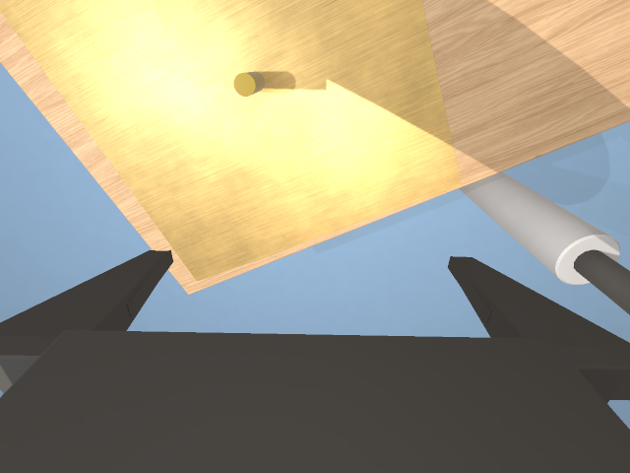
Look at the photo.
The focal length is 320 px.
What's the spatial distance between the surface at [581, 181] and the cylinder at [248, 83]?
134.4cm
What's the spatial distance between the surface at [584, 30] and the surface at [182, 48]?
45.6cm
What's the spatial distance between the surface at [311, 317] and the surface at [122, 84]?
126.6cm
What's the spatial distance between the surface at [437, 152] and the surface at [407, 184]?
5.7cm
